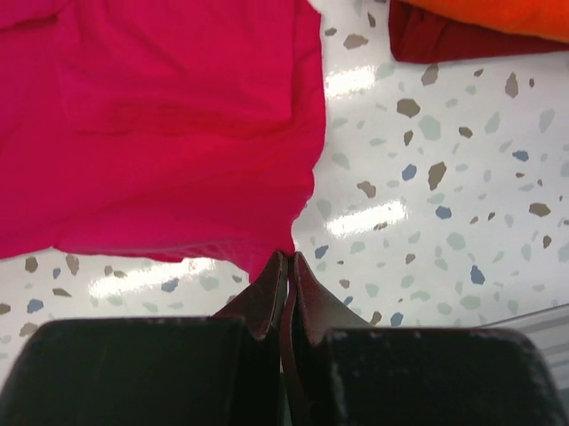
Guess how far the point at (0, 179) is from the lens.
About 310 millimeters from the camera.

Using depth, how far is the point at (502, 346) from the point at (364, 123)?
Roughly 300 millimeters.

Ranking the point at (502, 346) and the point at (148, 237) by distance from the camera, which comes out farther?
The point at (148, 237).

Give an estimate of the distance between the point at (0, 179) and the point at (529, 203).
My estimate is 488 millimeters.

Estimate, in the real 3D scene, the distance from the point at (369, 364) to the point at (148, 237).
Looks like 306 millimeters.

